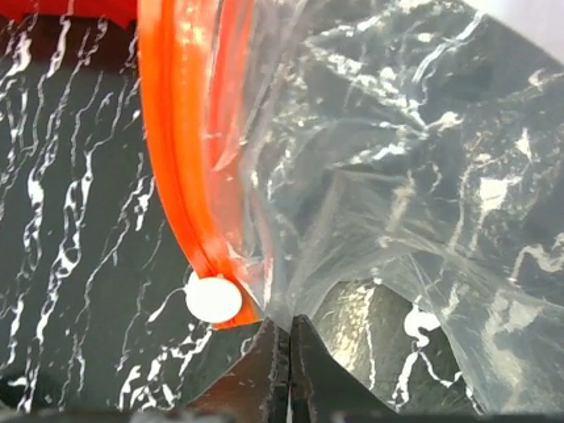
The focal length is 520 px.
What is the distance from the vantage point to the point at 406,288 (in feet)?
0.90

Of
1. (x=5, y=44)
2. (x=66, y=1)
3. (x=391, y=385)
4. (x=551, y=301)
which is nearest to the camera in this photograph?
(x=551, y=301)

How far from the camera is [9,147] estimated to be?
1.561 ft

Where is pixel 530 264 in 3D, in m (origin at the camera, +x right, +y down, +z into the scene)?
(0.121, 0.026, 0.246)

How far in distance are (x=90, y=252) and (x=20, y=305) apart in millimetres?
88

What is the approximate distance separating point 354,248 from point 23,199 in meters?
0.32

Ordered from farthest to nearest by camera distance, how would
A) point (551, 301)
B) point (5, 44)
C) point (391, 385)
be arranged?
point (5, 44) → point (391, 385) → point (551, 301)

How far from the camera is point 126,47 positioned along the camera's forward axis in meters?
0.42

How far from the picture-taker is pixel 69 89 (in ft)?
1.48

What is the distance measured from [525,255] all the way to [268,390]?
0.658 ft

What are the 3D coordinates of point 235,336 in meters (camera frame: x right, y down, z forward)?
(-0.029, 0.079, 0.319)

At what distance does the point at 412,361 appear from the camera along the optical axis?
264 millimetres

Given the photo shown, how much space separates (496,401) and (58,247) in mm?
340

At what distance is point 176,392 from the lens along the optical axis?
33.2 centimetres

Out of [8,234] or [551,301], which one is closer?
[551,301]

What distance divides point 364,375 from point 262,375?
0.20 meters

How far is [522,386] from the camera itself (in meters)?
0.24

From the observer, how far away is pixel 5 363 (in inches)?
16.59

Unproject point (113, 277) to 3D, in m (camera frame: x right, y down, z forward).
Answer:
(-0.124, 0.049, 0.380)

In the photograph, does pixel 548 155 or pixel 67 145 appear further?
pixel 67 145

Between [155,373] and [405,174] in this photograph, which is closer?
[405,174]

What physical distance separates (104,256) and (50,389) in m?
0.11

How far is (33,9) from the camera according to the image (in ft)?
1.54
